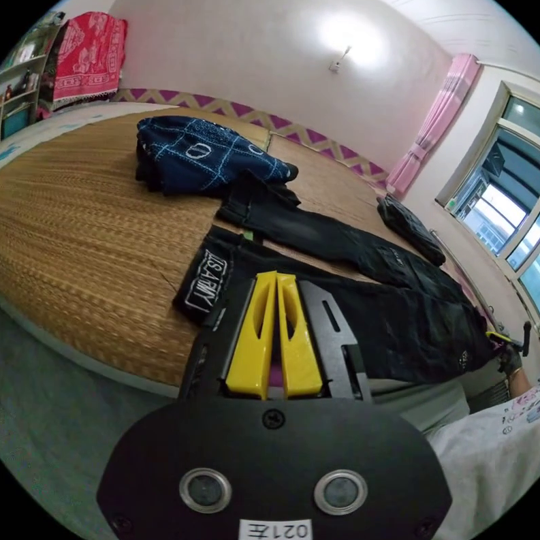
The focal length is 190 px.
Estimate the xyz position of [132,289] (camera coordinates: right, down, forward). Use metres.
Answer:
(-0.146, 0.020, 0.175)

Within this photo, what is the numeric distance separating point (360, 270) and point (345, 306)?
0.137 meters

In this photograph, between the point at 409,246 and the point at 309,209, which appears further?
the point at 409,246

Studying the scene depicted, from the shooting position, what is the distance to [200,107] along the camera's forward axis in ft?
4.627

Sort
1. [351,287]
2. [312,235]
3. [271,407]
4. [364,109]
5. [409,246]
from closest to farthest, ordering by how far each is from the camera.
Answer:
[271,407], [351,287], [312,235], [409,246], [364,109]

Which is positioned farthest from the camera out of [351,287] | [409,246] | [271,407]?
[409,246]

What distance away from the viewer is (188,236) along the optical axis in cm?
25.6

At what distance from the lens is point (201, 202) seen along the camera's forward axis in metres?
0.325

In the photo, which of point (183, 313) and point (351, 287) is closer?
point (183, 313)

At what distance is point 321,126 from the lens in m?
1.592

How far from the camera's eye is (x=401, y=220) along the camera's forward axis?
0.688 metres

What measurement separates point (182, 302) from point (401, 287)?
46.8cm

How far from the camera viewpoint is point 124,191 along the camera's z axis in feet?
0.892

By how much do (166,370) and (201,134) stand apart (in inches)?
17.52

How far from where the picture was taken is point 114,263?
0.602 feet

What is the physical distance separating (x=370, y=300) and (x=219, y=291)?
259mm

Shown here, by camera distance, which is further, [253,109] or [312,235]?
[253,109]

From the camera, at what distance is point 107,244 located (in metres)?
0.195

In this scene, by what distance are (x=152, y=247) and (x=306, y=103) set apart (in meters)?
2.046

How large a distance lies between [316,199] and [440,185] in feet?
5.557

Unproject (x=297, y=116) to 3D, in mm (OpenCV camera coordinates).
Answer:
(251, -1506, 1533)

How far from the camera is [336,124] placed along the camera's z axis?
156.3cm

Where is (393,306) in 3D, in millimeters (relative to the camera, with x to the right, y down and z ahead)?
(236, 70, 318)
